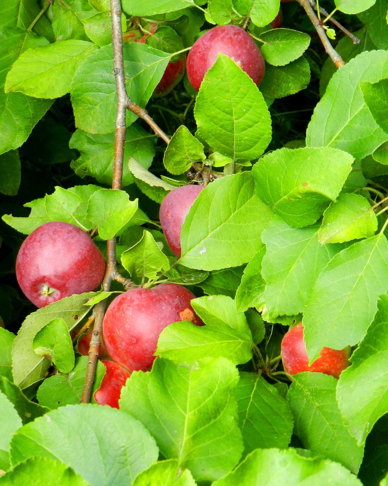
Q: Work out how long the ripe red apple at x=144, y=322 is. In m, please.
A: 0.075 m
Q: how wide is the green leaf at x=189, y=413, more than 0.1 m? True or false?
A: false
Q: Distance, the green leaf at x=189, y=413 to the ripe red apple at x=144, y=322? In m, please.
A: 0.091 m
